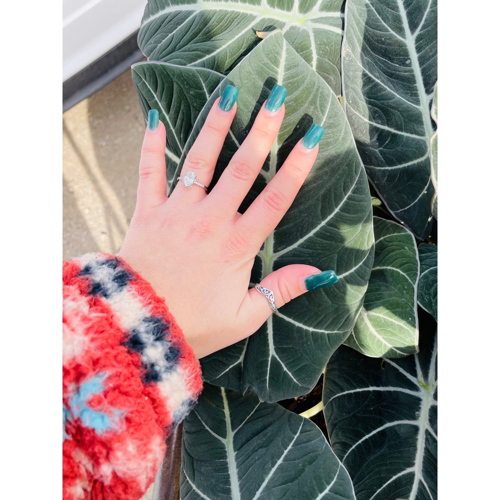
Prompt: How wide is the heart-shaped leaf near (304, 225) from the gripper's point of view?
Response: roughly 13.1 centimetres

Prompt: Before I go further, how long is the heart-shaped leaf near (304, 225)?
Response: roughly 24.0 centimetres

Prompt: What's the depth to the heart-shaped leaf near (304, 225)?
Response: roughly 37.3 centimetres

